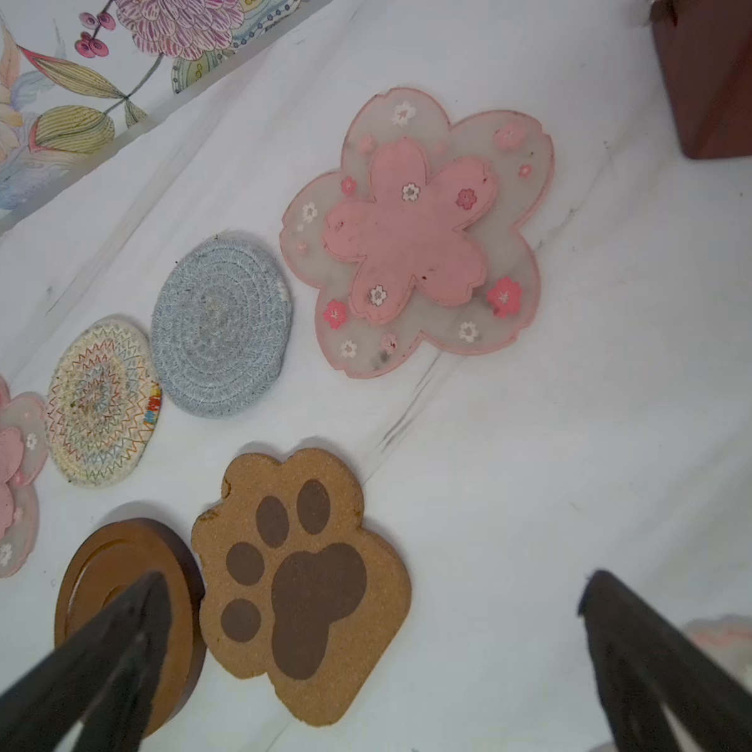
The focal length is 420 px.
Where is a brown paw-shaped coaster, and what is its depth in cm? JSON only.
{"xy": [309, 588], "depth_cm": 21.1}
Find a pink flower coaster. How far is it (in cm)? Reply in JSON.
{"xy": [402, 230], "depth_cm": 23.0}
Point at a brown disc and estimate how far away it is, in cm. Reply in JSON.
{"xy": [126, 549], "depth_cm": 25.1}
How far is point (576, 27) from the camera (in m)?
0.215
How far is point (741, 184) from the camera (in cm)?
17.8
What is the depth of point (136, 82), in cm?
33.7
